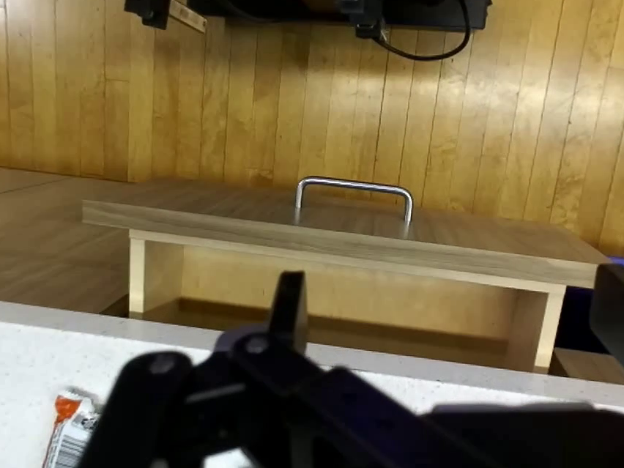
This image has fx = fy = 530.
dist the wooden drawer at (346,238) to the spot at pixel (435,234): 0.079 meters
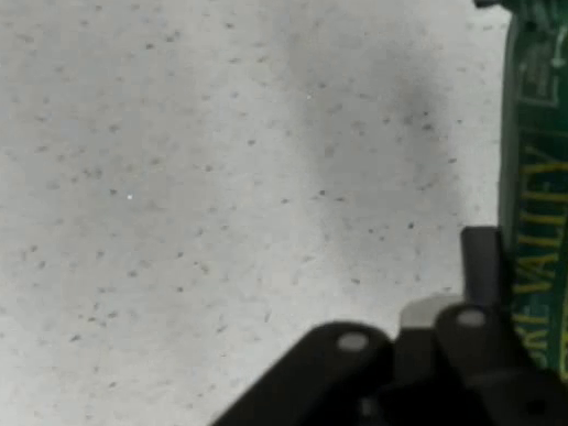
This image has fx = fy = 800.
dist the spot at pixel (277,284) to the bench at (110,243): 0.056 meters
